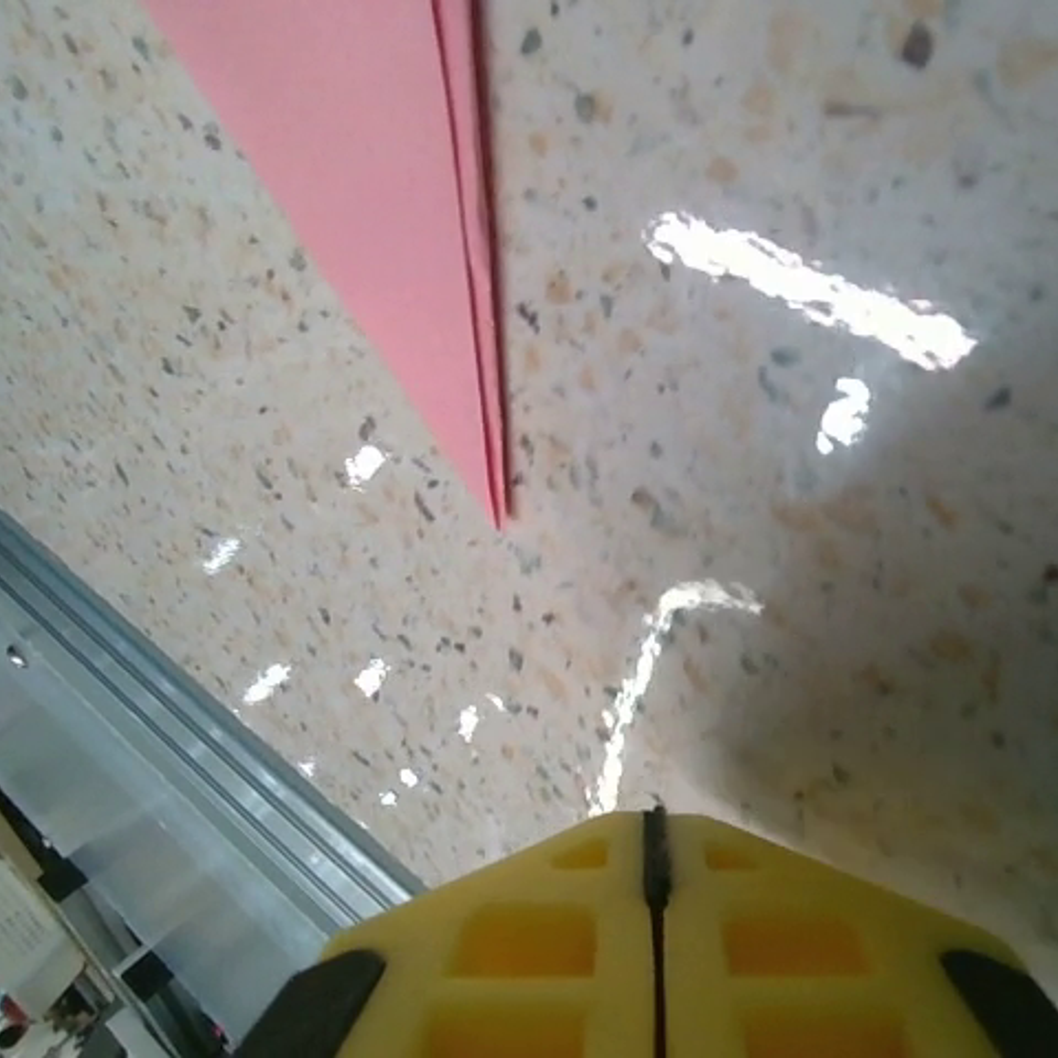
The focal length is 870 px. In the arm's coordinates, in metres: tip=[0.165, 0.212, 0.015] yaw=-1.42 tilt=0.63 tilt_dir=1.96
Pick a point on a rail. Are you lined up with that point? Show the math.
Rail: at (139, 686)
Where the gripper would land if lowered straight down: (712, 793)
Gap right in the picture ≈ -0.192 m
Gap up in the picture ≈ -0.090 m, ignoring height (the point only appears above the landing spot because of the viewpoint)
Picture right, in the arm's axes = (cos(yaw), sin(yaw)) = (cos(-1.42), sin(-1.42)) = (0.150, -0.989)
Picture up, in the arm's axes = (-sin(yaw), cos(yaw)) = (0.989, 0.150)
Move = gap right · picture right + gap up · picture up = -0.192 · (0.150, -0.989) + (-0.090) · (0.989, 0.150) = (-0.118, 0.176) m
Goal = tip + move = (0.165, 0.212) + (-0.118, 0.176) = (0.047, 0.388) m
Distance to move = √((-0.118)² + 0.176²) = 0.212 m
Lined up (within 0.02 m)? 0.212 ≥ 0.02, so no
